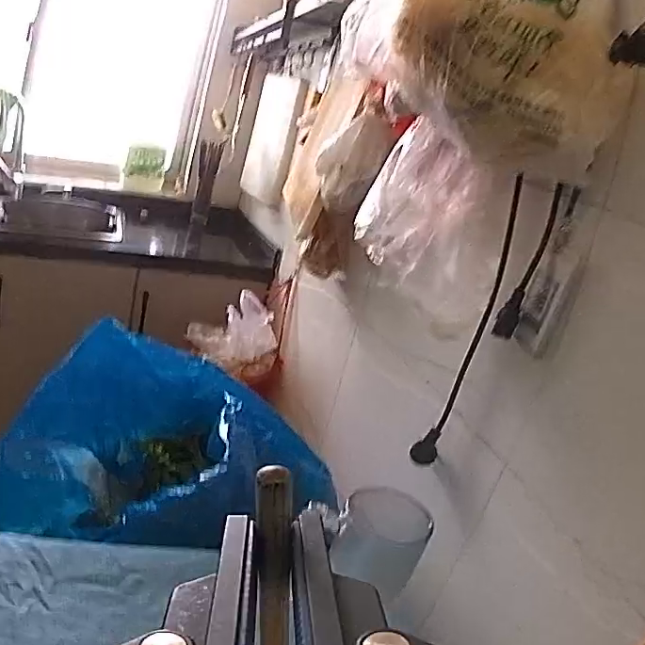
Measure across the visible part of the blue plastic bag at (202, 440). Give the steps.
Physical size ≈ 42.5 cm
Endpoints: (10, 421), (314, 451)
Size in pixels = sqrt((314 - 10)^2 + (451 - 421)^2) = 305 px
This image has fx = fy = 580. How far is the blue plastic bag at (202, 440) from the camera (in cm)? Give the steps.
Depth = focal length * physical size / size in pixels = 580 * 42.5 / 305 = 80.8 cm
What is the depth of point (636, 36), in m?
0.365
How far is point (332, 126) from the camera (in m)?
0.938
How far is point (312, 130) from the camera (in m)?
1.072
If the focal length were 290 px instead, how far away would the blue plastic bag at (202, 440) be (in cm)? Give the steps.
Depth = focal length * physical size / size in pixels = 290 * 42.5 / 305 = 40.4 cm
